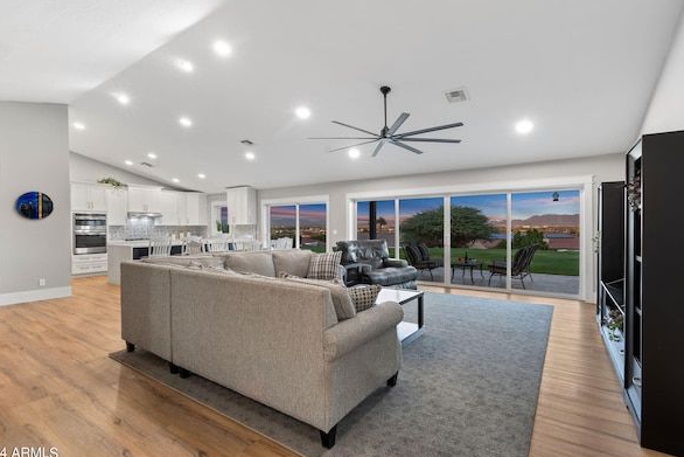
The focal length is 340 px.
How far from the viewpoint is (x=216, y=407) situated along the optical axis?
2.25 m

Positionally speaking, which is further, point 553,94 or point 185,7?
point 553,94

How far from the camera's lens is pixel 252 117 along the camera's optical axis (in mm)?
5502

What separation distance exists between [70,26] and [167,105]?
2267 millimetres

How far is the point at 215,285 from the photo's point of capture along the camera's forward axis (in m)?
2.35

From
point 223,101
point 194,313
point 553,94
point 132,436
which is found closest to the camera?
point 132,436

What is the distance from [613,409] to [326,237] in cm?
699

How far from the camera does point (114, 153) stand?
8.43m

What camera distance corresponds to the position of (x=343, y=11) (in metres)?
2.97

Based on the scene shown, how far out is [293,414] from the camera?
1.93 metres

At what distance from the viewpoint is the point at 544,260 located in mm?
6296

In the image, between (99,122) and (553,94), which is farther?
(99,122)

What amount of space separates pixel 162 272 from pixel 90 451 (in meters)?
1.29

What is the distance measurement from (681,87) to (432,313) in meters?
3.36

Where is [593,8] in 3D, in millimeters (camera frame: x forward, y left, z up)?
(2590, -1981, 1728)

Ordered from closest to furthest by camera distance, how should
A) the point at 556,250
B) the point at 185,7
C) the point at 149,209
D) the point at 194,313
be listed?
the point at 194,313
the point at 185,7
the point at 556,250
the point at 149,209

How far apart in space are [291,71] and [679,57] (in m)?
3.65

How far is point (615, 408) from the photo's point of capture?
7.31 ft

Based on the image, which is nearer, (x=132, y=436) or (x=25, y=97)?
(x=132, y=436)

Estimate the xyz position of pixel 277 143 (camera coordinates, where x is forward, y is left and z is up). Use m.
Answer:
(6.46, 1.24, 1.64)

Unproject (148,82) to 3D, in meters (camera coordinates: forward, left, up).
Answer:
(4.90, 2.80, 2.12)

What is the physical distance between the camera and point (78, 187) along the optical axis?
8.21 m

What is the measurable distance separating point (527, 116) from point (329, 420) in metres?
4.39
